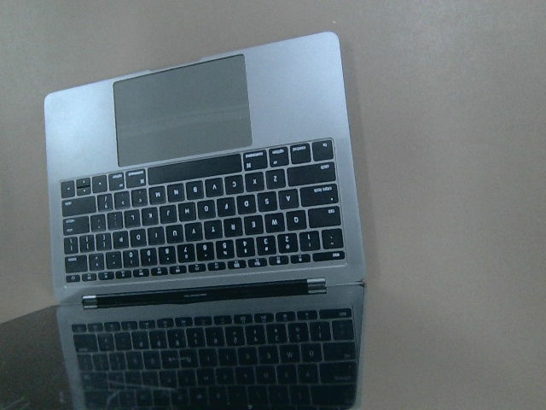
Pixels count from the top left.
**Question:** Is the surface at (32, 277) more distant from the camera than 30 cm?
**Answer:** Yes

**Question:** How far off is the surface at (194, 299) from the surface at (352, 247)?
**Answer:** 14.9 cm

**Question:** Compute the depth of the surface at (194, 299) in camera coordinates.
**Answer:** 35.8 cm

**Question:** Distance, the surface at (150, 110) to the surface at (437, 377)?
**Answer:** 34.2 cm

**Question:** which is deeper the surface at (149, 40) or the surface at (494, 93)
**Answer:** The surface at (149, 40)

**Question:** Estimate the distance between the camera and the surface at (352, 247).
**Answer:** 32.6 cm

